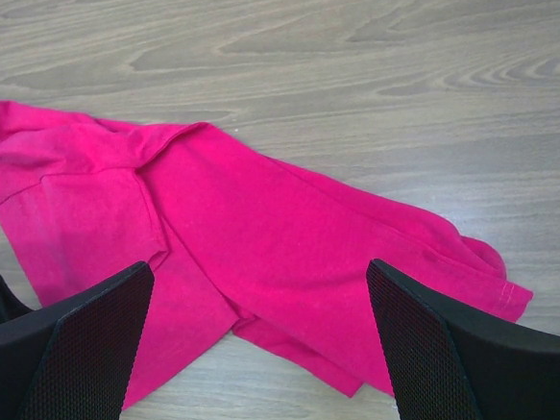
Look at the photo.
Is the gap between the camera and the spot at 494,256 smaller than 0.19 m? no
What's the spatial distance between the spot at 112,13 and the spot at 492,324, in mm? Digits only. 502
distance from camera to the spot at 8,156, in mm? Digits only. 390
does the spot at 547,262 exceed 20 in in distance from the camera no
